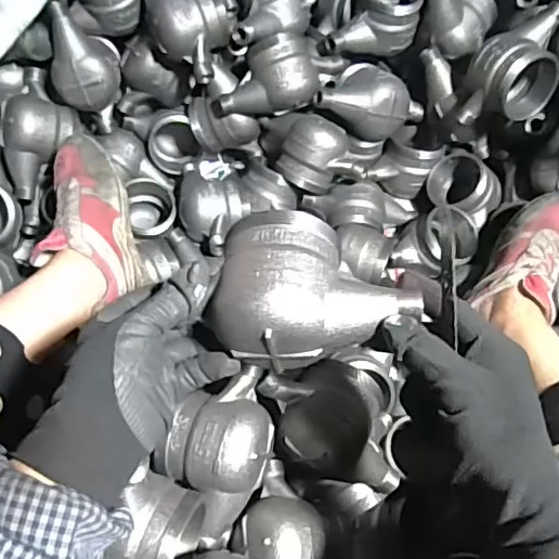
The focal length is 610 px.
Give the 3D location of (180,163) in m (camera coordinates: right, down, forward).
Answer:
(-0.143, -0.165, 0.883)

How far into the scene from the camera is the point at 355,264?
75.4 centimetres

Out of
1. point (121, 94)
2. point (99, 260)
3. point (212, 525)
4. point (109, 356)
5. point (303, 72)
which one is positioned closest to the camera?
point (109, 356)

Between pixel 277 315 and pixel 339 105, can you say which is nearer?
pixel 277 315

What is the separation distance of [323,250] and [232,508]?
244 mm

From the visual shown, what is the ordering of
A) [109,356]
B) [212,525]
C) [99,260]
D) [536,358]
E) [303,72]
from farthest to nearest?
[303,72], [99,260], [536,358], [212,525], [109,356]

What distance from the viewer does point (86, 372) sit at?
330 mm

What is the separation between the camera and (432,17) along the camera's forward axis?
0.77 metres

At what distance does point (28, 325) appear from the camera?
0.57 metres

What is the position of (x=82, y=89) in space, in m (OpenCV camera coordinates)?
(-0.244, -0.233, 0.766)

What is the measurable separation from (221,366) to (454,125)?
0.56m

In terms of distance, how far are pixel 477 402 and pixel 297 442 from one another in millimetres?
227

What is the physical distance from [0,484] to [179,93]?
2.112 ft

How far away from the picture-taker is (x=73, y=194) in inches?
26.87

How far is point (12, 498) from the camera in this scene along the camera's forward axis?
0.28m

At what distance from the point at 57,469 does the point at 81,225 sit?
1.315 ft

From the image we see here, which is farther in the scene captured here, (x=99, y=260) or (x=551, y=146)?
(x=551, y=146)

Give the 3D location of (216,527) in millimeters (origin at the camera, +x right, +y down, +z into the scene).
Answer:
(-51, 201, 479)

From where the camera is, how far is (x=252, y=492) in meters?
0.50

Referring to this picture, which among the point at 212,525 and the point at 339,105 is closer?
the point at 212,525

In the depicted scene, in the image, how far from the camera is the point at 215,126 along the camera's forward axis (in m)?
0.82

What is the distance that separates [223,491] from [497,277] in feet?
1.24

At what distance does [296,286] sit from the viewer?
350mm
